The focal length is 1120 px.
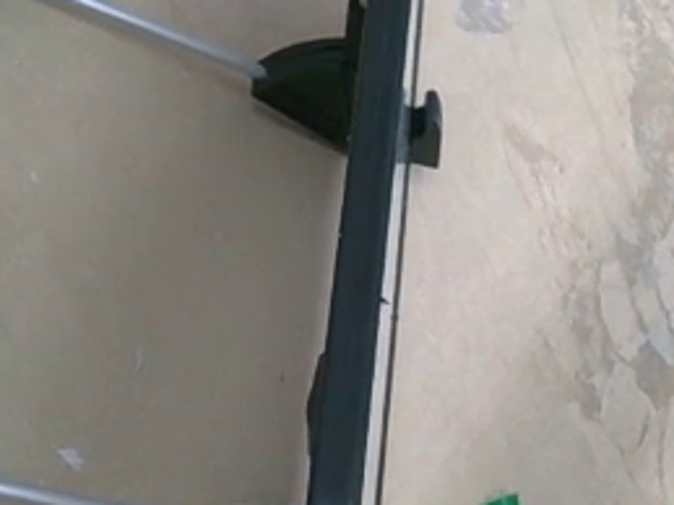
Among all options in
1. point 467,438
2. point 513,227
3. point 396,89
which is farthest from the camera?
point 513,227

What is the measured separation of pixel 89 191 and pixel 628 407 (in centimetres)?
23.6

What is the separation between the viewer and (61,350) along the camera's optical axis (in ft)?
1.02

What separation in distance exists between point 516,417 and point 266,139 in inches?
5.33

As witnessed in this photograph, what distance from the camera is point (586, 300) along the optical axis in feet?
1.49

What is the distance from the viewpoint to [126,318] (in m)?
0.33

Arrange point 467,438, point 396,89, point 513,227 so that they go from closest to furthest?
point 396,89 → point 467,438 → point 513,227

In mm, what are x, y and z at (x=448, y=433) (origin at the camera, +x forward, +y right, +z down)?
(385, 39, 63)

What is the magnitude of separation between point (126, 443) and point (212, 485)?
29 mm

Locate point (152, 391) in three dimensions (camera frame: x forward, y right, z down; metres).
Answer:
(0.324, -0.053, 0.041)

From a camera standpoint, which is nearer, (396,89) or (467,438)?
(396,89)

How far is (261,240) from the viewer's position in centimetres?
36.7

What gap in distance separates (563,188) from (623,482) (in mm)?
126

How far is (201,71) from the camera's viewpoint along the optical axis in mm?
378

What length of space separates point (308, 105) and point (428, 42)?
0.09 metres

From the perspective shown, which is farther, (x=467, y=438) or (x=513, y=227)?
(x=513, y=227)

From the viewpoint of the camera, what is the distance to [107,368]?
1.045 feet

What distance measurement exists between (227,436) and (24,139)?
10.3 cm

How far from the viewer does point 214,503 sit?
32.2 centimetres

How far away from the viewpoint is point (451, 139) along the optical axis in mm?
440

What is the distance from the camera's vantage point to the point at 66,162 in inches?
13.17

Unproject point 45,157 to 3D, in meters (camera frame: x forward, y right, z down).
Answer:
(0.331, -0.083, -0.026)
